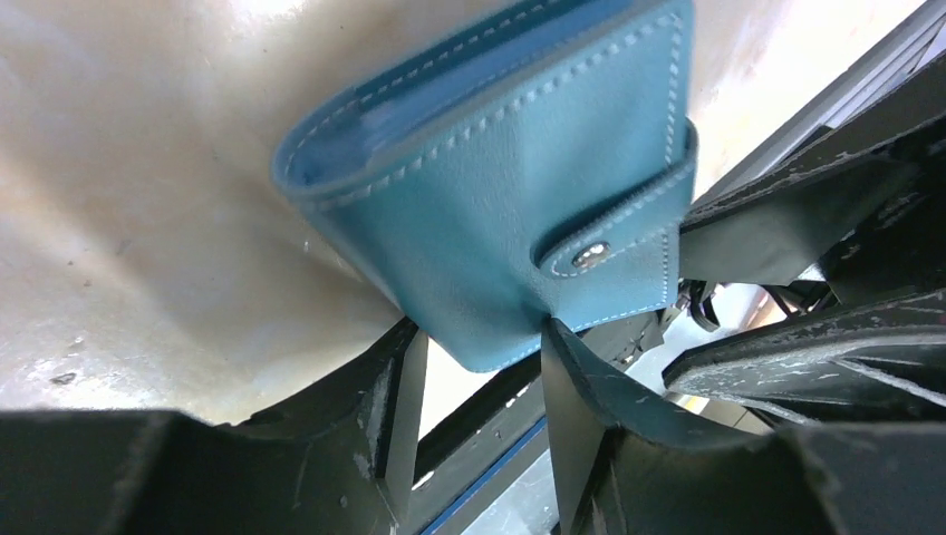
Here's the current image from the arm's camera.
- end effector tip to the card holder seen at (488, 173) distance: 2.8 in
